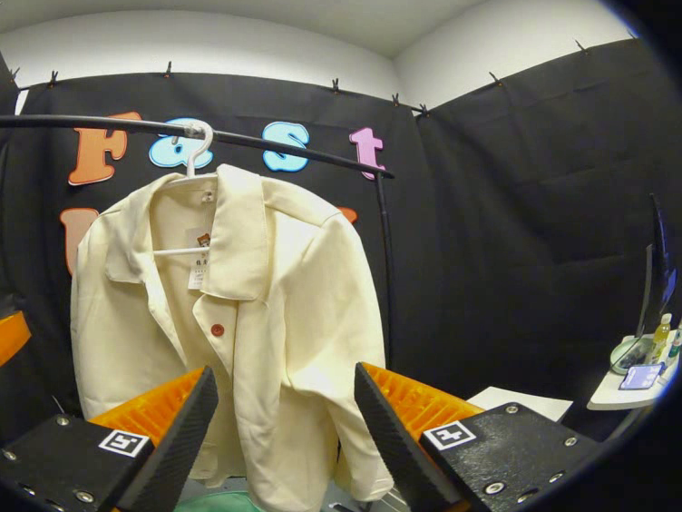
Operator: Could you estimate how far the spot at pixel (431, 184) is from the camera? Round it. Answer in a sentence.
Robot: The estimated depth of the spot at pixel (431, 184) from the camera is 1.5 m.
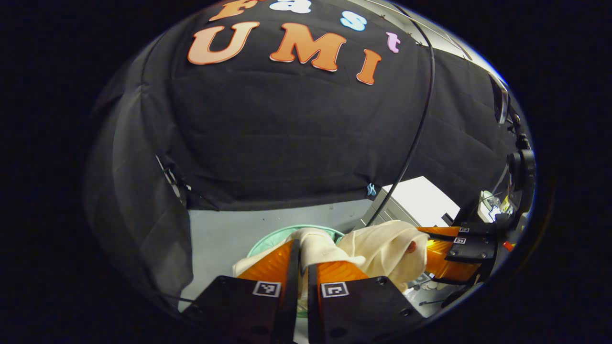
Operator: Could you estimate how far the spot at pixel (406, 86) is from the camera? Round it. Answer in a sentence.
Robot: The estimated depth of the spot at pixel (406, 86) from the camera is 0.7 m.
